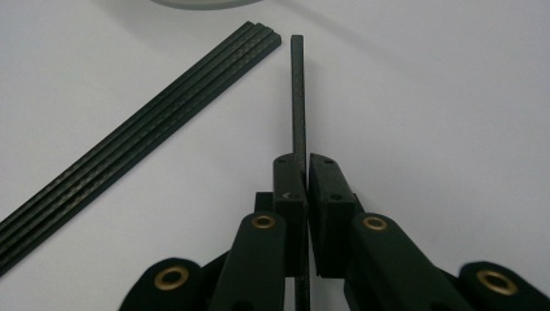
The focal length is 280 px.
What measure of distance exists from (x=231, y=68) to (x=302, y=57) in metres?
0.040

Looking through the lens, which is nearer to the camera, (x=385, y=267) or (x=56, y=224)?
(x=385, y=267)

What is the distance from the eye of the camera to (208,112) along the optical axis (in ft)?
0.488

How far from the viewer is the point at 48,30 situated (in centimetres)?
18.9

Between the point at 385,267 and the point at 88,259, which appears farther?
the point at 88,259

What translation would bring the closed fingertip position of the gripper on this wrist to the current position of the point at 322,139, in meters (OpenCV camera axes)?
(0.014, -0.014, 0.024)

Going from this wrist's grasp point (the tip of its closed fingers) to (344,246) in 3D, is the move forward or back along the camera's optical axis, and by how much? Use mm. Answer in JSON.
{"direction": "back", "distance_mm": 40}

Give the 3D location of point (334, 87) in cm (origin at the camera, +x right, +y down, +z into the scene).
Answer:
(3.2, -3.6, 15.0)

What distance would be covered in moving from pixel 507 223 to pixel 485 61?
8.8cm

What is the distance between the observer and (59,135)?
0.491 ft

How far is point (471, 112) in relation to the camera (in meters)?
0.137

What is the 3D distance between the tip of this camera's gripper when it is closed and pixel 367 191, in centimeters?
3.5

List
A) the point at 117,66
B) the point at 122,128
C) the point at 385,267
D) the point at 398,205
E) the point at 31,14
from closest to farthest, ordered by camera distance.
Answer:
1. the point at 385,267
2. the point at 398,205
3. the point at 122,128
4. the point at 117,66
5. the point at 31,14

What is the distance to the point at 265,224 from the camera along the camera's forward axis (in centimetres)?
7.0

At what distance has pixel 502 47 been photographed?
0.153 metres

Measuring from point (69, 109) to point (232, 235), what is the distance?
0.395 ft

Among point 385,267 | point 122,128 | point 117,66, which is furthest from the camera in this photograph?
point 117,66

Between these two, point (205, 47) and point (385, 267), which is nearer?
point (385, 267)

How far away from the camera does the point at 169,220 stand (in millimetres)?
125

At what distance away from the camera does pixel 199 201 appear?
12.8 cm

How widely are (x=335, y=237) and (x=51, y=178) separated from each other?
0.143 meters

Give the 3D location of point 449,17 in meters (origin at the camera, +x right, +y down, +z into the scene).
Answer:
(0.104, -0.082, 0.167)

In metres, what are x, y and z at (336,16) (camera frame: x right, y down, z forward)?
(0.038, -0.086, 0.174)

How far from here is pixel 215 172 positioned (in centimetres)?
13.3

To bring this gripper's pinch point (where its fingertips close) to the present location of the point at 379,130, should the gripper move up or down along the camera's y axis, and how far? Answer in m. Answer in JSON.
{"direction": "up", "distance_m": 0.019}

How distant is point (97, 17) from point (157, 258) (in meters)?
0.173

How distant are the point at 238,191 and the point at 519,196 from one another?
120mm
